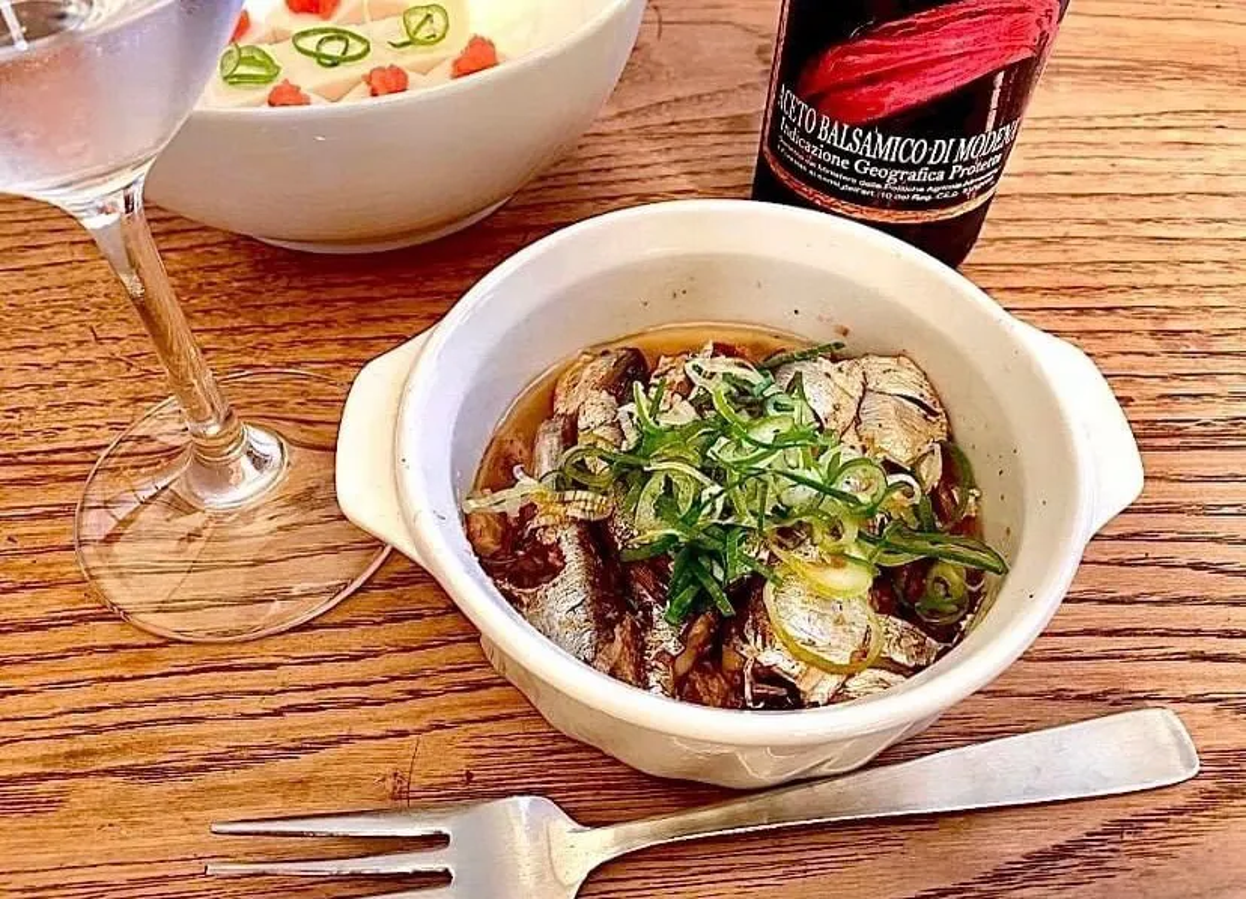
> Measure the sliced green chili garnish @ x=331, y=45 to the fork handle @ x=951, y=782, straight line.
Somewhere around 26.3 cm.
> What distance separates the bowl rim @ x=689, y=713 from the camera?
35.1 cm, roughly.
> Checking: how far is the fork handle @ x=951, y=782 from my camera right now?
The fork handle @ x=951, y=782 sits about 39.4 cm away.
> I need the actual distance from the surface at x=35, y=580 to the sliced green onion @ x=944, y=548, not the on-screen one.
Best guess: 21.0 cm.
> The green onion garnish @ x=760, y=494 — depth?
40.2 cm, roughly.
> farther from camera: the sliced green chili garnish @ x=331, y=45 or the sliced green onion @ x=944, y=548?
Probably the sliced green chili garnish.
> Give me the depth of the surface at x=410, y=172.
Roughly 45.5 cm.
